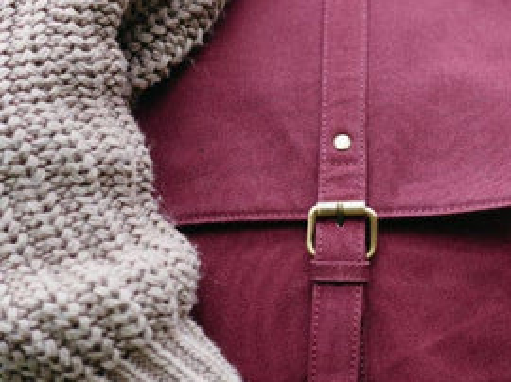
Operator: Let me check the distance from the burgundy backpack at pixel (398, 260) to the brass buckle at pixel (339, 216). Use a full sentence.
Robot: Between the burgundy backpack at pixel (398, 260) and the brass buckle at pixel (339, 216), the distance is 3.9 cm.
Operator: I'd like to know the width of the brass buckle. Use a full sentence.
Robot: To fit around the brass buckle, the fingers should spread 3.7 cm.
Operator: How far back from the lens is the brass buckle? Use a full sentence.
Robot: The z-distance from the camera to the brass buckle is 109.4 cm.
